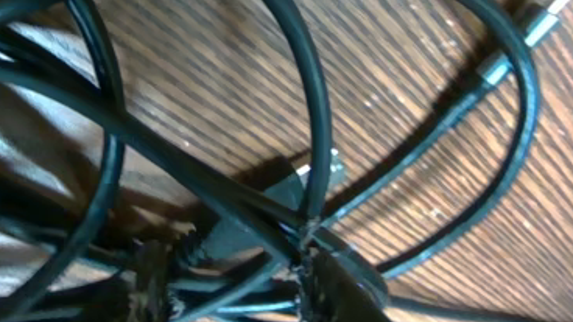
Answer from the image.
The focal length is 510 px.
Gripper-view vertical move to the small plug @ (537, 19):
up
end effector advance needed to reach the small plug @ (537, 19) (cm):
5.0
the small plug @ (537, 19) side-to-side offset relative to the gripper (cm; count left as positive):
-7.5
